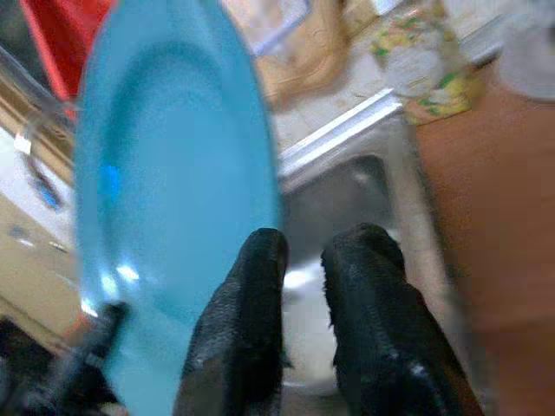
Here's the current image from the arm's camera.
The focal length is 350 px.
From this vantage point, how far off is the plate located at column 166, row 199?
0.223 meters
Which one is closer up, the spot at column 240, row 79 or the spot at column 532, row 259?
the spot at column 240, row 79
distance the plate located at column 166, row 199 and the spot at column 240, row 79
0.121 meters
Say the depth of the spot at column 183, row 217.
0.207 meters
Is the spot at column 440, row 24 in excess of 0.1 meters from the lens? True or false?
true
